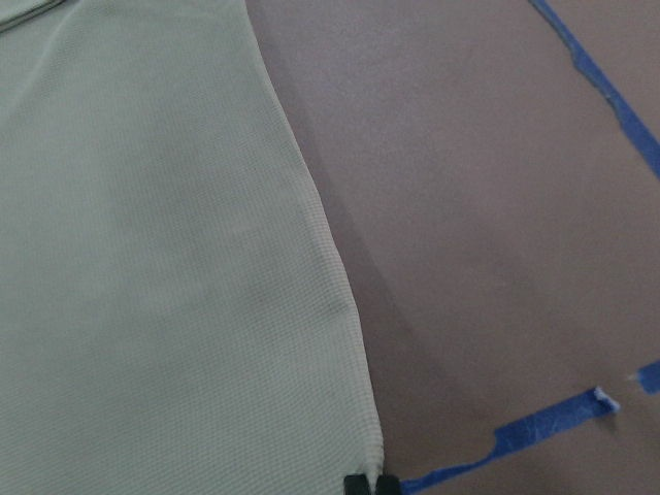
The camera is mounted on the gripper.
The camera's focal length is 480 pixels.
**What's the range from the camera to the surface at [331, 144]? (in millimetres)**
247 mm

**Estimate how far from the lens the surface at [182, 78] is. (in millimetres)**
280 mm

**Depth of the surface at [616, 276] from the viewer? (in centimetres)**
19.9 cm

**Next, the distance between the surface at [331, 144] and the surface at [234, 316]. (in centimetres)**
9.9 cm

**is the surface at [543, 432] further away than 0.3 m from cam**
No

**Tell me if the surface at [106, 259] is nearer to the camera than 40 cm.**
Yes

